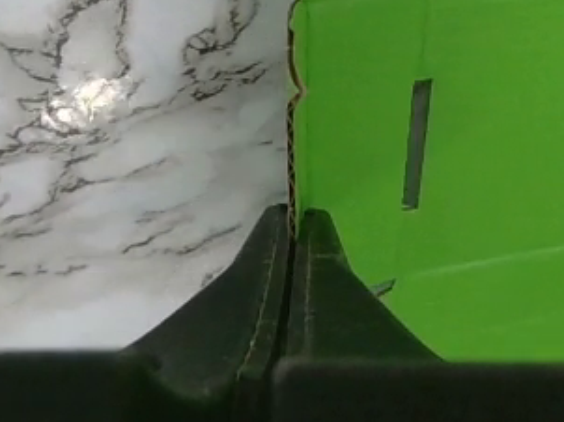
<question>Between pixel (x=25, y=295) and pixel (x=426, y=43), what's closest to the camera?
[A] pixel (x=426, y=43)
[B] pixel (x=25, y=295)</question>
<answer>A</answer>
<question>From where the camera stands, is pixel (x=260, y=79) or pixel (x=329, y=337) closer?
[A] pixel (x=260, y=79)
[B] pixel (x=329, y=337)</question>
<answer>B</answer>
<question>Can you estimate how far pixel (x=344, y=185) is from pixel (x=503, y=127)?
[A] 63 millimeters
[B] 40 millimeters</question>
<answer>B</answer>
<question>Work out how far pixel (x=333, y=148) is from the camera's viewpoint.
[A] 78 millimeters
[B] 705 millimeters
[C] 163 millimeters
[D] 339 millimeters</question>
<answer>C</answer>
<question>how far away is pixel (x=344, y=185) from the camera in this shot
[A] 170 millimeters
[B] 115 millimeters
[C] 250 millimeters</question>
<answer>A</answer>
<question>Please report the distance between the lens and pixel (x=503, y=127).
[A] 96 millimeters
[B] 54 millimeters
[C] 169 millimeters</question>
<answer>C</answer>
